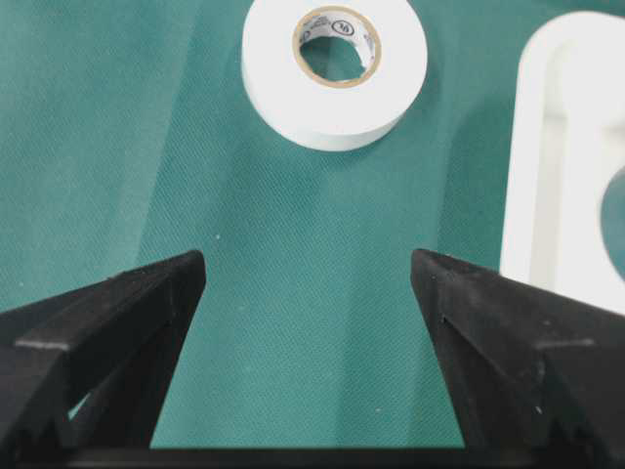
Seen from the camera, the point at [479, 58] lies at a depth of 28.6 centimeters.
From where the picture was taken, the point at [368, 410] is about 24.4 centimeters away.
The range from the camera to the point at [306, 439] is 23.9 centimeters.
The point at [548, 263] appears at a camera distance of 26.7 centimeters.
